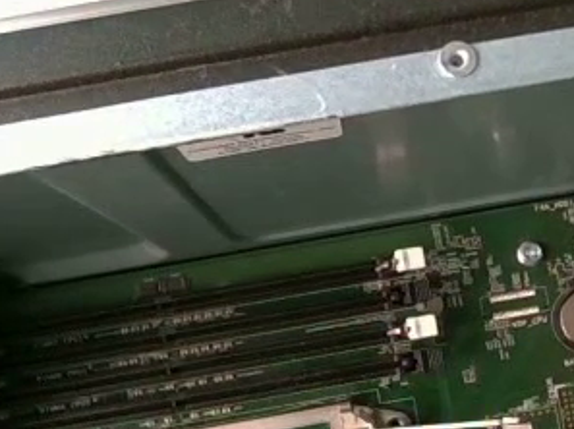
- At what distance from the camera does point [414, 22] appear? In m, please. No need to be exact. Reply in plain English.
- The camera is separated from point [414, 22] by 0.10 metres.
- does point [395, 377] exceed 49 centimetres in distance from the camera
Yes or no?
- No.
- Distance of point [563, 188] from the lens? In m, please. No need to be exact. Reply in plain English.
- The distance from the camera to point [563, 188] is 0.23 metres.
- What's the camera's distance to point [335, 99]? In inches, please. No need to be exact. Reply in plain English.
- Point [335, 99] is at a depth of 4 inches.
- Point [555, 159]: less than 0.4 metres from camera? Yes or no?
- Yes.
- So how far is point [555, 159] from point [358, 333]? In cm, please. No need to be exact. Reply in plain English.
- The estimated distance from point [358, 333] to point [555, 159] is 8 centimetres.
